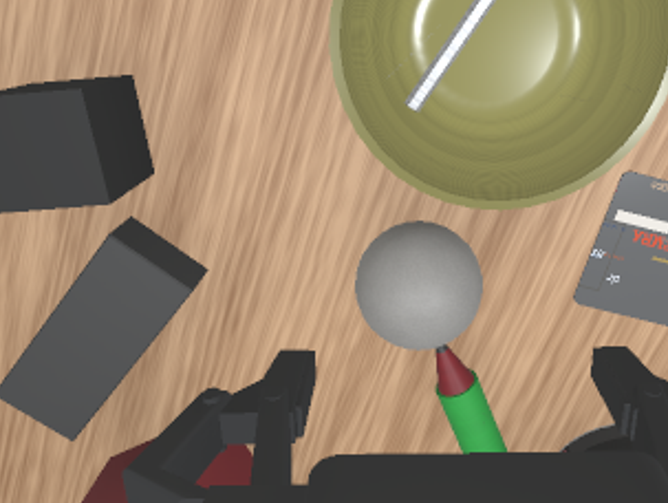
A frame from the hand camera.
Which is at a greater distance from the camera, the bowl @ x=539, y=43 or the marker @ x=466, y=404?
The marker
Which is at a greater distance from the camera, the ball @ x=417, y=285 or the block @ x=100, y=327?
The block
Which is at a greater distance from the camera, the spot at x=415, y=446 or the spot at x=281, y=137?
The spot at x=415, y=446
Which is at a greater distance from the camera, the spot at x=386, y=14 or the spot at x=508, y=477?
The spot at x=386, y=14
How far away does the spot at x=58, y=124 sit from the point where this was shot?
18.1 centimeters
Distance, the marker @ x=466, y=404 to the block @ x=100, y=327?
13.4 centimeters
